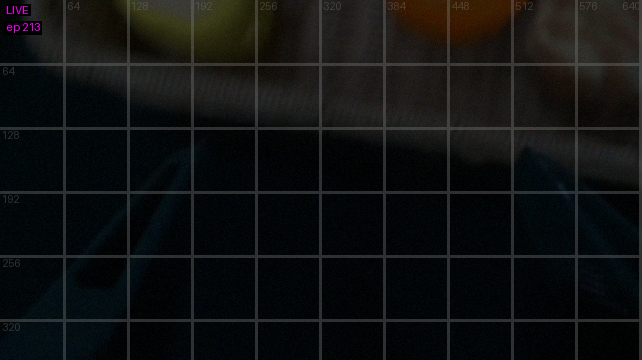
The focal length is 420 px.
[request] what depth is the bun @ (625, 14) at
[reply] Depth: 16.3 cm.
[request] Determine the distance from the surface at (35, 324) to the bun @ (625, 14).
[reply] Straight line: 21.4 cm.
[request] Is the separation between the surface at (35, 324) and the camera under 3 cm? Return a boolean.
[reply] false
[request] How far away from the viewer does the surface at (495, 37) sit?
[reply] Roughly 23.0 cm.
